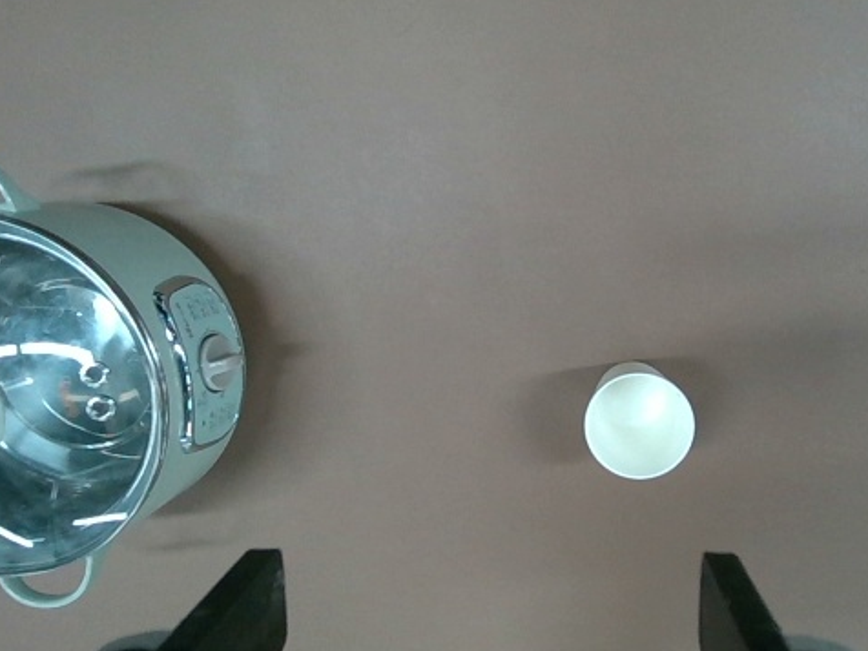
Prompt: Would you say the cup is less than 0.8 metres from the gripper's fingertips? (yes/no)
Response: yes

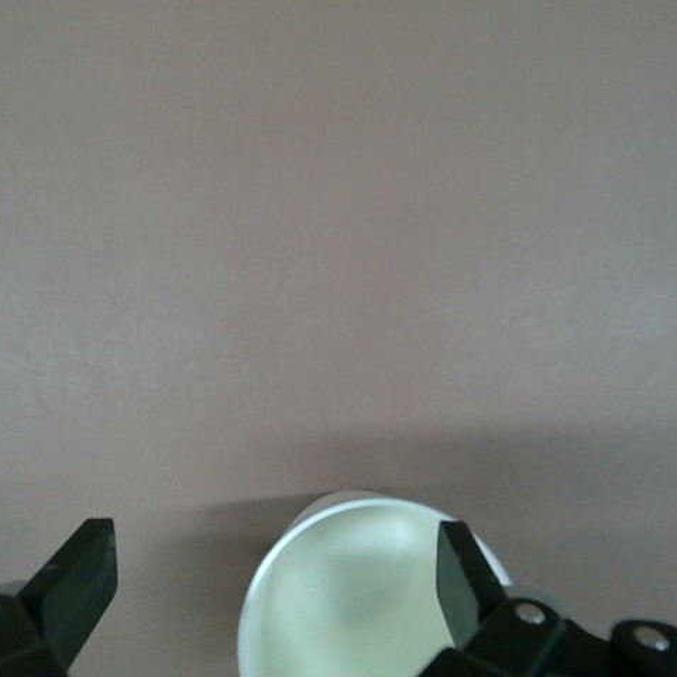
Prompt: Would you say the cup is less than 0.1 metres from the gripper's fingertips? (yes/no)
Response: yes

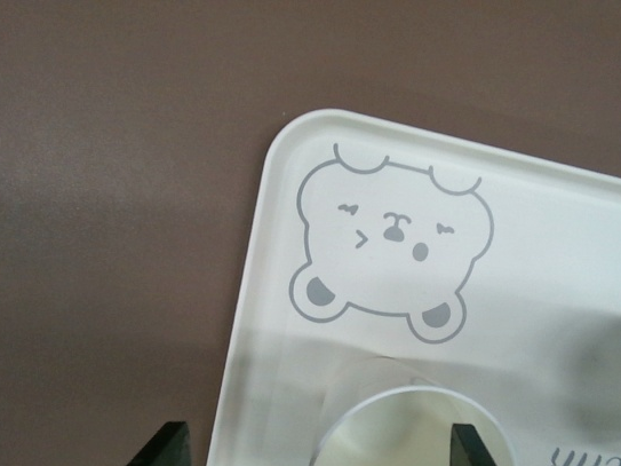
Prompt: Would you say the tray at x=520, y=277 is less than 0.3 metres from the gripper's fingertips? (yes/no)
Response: yes

